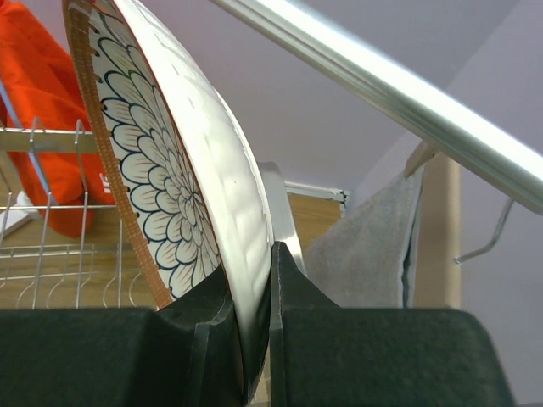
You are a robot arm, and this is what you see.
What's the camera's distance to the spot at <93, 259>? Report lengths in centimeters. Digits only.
58.8
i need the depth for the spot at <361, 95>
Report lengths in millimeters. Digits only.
138
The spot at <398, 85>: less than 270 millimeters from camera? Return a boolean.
true
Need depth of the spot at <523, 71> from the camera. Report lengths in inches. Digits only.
17.4
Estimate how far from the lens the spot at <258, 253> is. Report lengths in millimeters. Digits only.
97
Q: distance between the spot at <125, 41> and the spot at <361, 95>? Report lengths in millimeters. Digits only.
117
